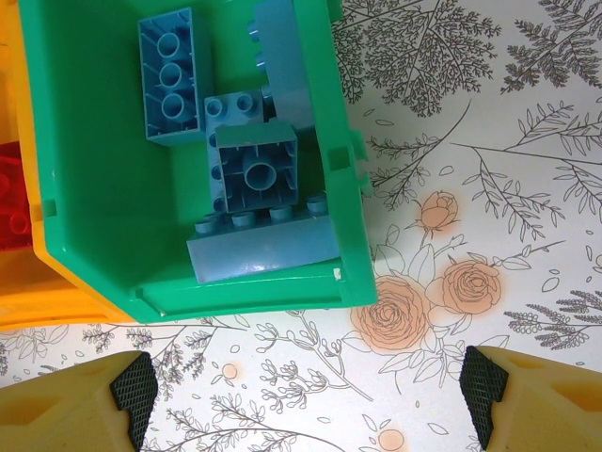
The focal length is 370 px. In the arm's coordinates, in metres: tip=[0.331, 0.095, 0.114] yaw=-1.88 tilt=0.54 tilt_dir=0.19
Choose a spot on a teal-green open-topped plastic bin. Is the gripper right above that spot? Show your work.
Teal-green open-topped plastic bin: at (124, 198)
Going straight down, the gripper lands at: (349, 312)
Offset right in the image ~ -0.101 m
Offset up in the image ~ 0.052 m
Image right, in the arm's axes = (cos(yaw), sin(yaw)) = (cos(-1.88), sin(-1.88)) = (-0.304, -0.953)
Image up, in the arm's axes = (-sin(yaw), cos(yaw)) = (0.953, -0.304)
Move = offset right * image right + offset up * image up = -0.101 * (-0.304, -0.953) + 0.052 * (0.953, -0.304) = (0.080, 0.080) m
Target = tip + move = (0.331, 0.095) + (0.080, 0.080) = (0.411, 0.175) m
Distance to move = sqrt(0.080**2 + 0.080**2) = 0.113 m
Lined up (within 0.02 m)? 0.113 >= 0.02, so no
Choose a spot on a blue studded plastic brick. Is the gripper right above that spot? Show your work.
Blue studded plastic brick: at (174, 38)
Going straight down, the gripper lands at: (349, 312)
Offset right in the image ~ -0.087 m
Offset up in the image ~ 0.136 m
Image right, in the arm's axes = (cos(yaw), sin(yaw)) = (cos(-1.88), sin(-1.88)) = (-0.304, -0.953)
Image up, in the arm's axes = (-sin(yaw), cos(yaw)) = (0.953, -0.304)
Move = offset right * image right + offset up * image up = -0.087 * (-0.304, -0.953) + 0.136 * (0.953, -0.304) = (0.156, 0.042) m
Target = tip + move = (0.331, 0.095) + (0.156, 0.042) = (0.487, 0.137) m
Distance to move = sqrt(0.156**2 + 0.042**2) = 0.162 m
Lined up (within 0.02 m)? 0.162 >= 0.02, so no
